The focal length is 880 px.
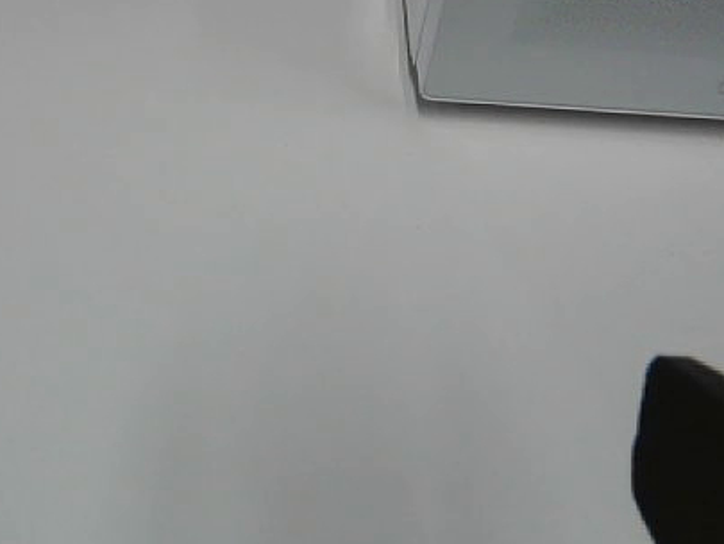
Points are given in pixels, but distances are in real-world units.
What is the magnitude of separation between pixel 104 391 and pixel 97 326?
0.035 metres

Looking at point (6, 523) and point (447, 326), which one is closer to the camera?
point (6, 523)

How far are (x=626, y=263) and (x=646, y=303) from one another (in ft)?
0.083

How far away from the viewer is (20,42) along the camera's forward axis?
0.539m

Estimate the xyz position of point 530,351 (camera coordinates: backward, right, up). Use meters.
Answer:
(-0.440, 0.080, -0.038)

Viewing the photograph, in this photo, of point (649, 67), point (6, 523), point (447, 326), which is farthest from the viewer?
point (649, 67)

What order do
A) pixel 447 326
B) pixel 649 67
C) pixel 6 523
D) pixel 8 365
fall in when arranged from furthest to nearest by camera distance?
1. pixel 649 67
2. pixel 447 326
3. pixel 8 365
4. pixel 6 523

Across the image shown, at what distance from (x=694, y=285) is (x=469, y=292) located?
11.8 cm

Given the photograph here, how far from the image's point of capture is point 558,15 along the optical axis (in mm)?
478

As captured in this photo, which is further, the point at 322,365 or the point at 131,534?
the point at 322,365

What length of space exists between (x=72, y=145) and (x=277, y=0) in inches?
7.58

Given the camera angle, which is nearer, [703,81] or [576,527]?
[576,527]

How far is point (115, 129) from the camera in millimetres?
500

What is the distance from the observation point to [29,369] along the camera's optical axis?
397mm

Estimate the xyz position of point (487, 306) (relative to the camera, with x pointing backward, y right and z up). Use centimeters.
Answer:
(-45.4, 6.2, -1.7)

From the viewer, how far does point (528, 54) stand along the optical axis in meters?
0.498

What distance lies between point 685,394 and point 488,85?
422 millimetres

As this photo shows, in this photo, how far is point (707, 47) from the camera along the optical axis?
504 mm

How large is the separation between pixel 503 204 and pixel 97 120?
0.239 meters

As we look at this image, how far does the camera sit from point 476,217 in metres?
0.491

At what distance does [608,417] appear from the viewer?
0.423 metres

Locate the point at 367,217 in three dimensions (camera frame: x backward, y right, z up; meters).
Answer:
(-0.482, 0.003, 0.030)

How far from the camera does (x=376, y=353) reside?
428mm
